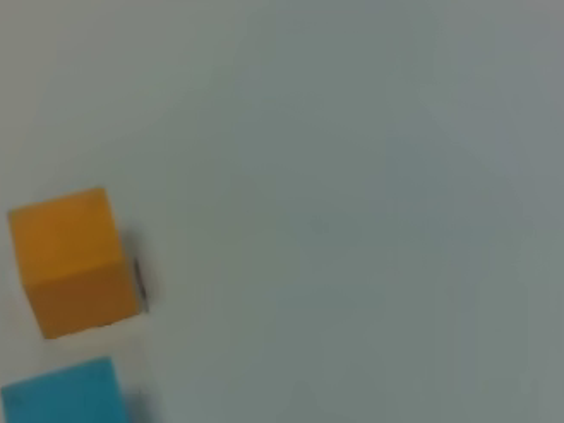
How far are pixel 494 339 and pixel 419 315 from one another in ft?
0.104

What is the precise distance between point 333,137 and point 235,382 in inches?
5.57

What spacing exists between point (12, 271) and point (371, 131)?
179 millimetres

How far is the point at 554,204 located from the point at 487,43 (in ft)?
0.362

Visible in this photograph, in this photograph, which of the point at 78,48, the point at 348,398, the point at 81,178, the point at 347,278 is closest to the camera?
the point at 348,398

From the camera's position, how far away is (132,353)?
1.374 ft

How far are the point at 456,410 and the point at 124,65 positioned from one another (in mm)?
253

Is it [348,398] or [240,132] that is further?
[240,132]

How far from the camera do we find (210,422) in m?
0.397

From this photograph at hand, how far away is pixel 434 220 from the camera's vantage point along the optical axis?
1.505 feet

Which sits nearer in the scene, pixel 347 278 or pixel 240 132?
pixel 347 278

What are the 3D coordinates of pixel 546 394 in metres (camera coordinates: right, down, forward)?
(0.102, 0.071, 0.398)

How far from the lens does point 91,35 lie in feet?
1.808

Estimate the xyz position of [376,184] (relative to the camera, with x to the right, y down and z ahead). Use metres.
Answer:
(0.043, -0.013, 0.474)

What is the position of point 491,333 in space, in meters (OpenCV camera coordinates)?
(0.085, 0.049, 0.418)

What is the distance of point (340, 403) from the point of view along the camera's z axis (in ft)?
1.312

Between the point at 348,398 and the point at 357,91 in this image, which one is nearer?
the point at 348,398

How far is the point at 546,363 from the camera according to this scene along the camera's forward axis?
0.407m

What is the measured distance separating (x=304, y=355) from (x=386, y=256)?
2.43 inches

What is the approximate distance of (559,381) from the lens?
40.2 centimetres

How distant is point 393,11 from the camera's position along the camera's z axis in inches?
21.80

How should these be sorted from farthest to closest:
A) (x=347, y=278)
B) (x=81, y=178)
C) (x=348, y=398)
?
(x=81, y=178), (x=347, y=278), (x=348, y=398)

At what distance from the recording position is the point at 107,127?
19.86 inches
